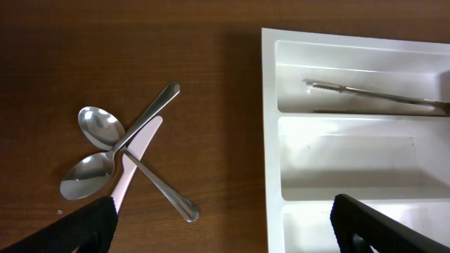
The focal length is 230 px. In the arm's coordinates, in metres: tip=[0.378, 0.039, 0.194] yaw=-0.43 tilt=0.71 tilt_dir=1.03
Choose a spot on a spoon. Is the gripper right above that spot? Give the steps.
Spoon: pixel (89, 175)
Spot straight below the gripper: (209, 192)
Gap right in the image ≈ -0.142 m
Gap up in the image ≈ 0.019 m
Image right, in the arm's axes = (cos(yaw), sin(yaw)) = (cos(-0.43), sin(-0.43)) = (0.909, -0.417)
Image up, in the arm's axes = (-sin(yaw), cos(yaw)) = (0.417, 0.909)
Move = gap right * image right + gap up * image up = -0.142 * (0.909, -0.417) + 0.019 * (0.417, 0.909) = (-0.121, 0.076) m
New position = tip + move = (0.378, 0.039) + (-0.121, 0.076) = (0.257, 0.115) m
Length of the move = sqrt((-0.121)^2 + 0.076^2) = 0.143 m
Lined up (within 0.02 m)? 0.143 >= 0.02, so no
